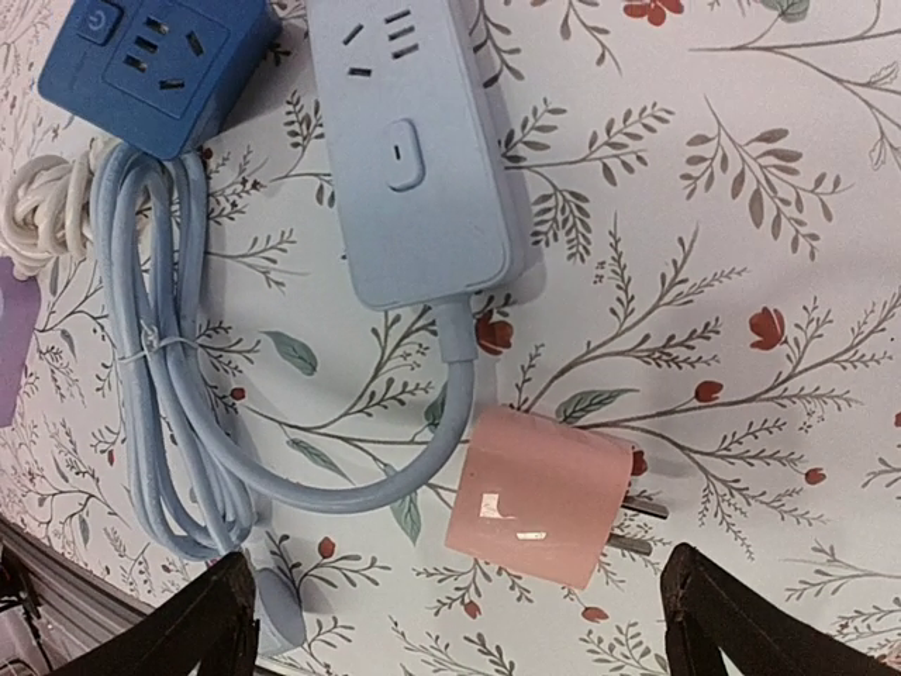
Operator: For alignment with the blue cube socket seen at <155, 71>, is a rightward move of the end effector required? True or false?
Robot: False
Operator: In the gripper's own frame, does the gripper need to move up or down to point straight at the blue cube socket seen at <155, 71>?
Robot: Up
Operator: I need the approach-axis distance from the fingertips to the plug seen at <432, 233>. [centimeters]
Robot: Around 5.3 cm
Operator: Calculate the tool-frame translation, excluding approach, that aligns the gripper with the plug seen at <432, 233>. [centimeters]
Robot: Left: 0.6 cm / up: 6.1 cm
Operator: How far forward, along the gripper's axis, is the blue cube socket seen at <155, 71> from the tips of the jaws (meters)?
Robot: Around 0.067 m
